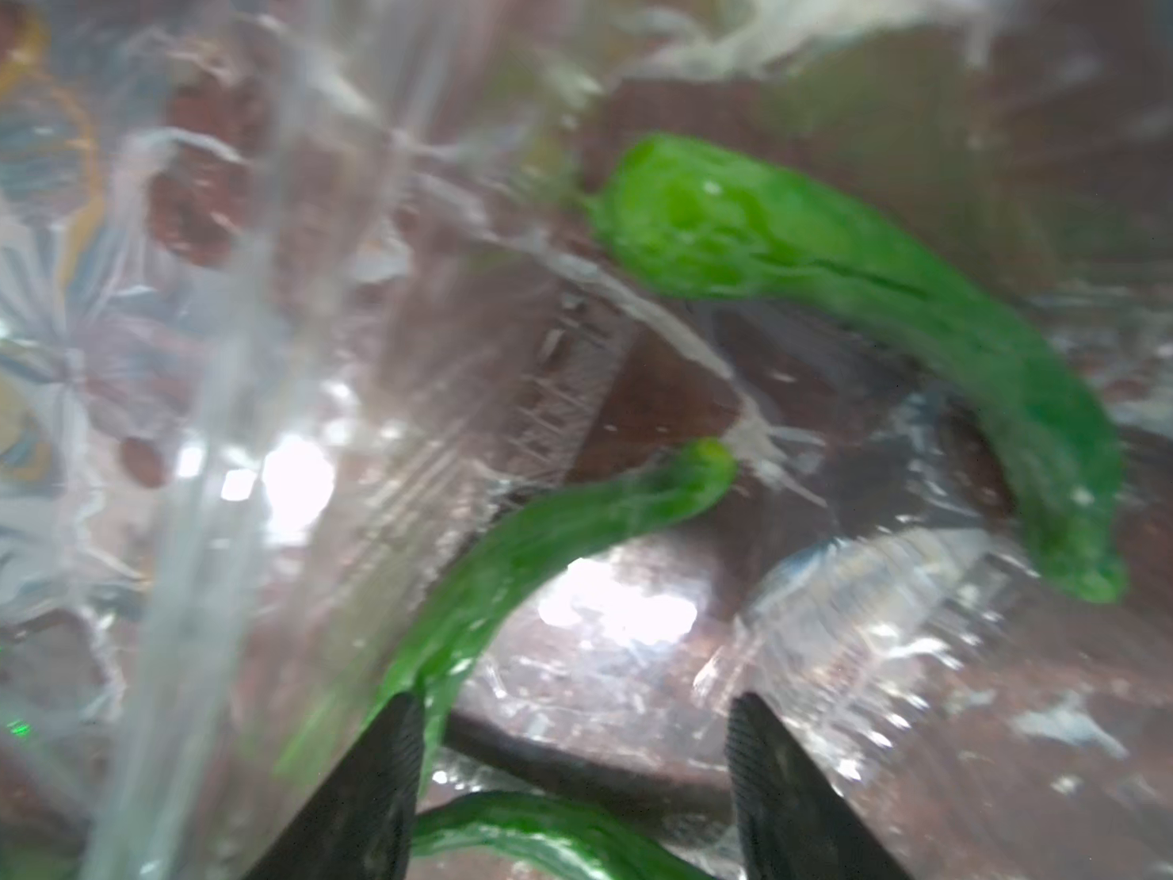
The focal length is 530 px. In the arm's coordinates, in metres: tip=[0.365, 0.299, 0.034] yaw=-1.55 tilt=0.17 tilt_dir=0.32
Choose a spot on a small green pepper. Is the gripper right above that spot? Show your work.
Small green pepper: pixel (571, 841)
Spot straight below the gripper: (579, 641)
Gap right in the picture ~ -0.001 m
Gap up in the picture ~ -0.049 m
Picture right, in the arm's axes = (cos(yaw), sin(yaw)) = (cos(-1.55), sin(-1.55)) = (0.021, -1.000)
Picture up, in the arm's axes = (-sin(yaw), cos(yaw)) = (1.000, 0.021)
Move = gap right * picture right + gap up * picture up = -0.001 * (0.021, -1.000) + (-0.049) * (1.000, 0.021) = (-0.049, 0.000) m
Goal = tip + move = (0.365, 0.299) + (-0.049, 0.000) = (0.316, 0.299) m
Distance to move = sqrt((-0.049)**2 + 0.000**2) = 0.049 m
Lined up (within 0.02 m)? 0.049 >= 0.02, so no
